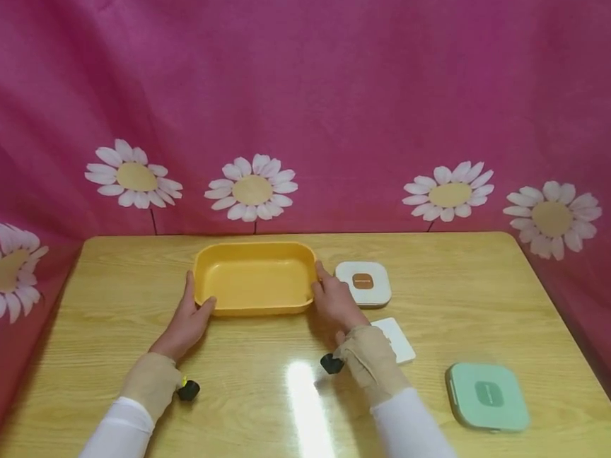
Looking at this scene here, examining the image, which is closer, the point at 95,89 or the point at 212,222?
the point at 95,89

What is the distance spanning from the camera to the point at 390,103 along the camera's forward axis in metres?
0.583

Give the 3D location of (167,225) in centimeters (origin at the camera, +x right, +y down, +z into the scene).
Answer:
(-31.0, -0.8, 77.2)

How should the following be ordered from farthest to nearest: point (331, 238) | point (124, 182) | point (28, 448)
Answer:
point (331, 238) → point (124, 182) → point (28, 448)

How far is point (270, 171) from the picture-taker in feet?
2.213

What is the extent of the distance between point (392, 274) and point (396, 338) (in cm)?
17.6

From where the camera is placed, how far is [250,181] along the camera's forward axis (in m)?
0.685

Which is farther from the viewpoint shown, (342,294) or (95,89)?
(342,294)

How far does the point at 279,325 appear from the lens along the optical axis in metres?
0.676

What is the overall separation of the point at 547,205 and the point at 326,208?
0.434 meters

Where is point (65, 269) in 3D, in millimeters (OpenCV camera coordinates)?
(-495, 93, 685)

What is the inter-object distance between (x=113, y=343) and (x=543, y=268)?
0.868 m

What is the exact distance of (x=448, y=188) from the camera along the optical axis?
2.396 ft

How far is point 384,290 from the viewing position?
2.353ft

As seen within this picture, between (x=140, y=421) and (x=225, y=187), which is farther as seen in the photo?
(x=225, y=187)

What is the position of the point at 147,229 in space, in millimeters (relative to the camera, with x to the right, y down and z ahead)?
(-356, 1, 770)

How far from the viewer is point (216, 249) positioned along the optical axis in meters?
0.710

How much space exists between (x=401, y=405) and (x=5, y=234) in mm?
566

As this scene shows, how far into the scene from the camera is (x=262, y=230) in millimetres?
805

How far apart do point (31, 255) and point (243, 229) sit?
1.321 ft

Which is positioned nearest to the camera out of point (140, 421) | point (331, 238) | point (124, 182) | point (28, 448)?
point (140, 421)

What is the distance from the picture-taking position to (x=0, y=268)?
451 mm

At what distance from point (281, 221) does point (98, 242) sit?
1.373 feet
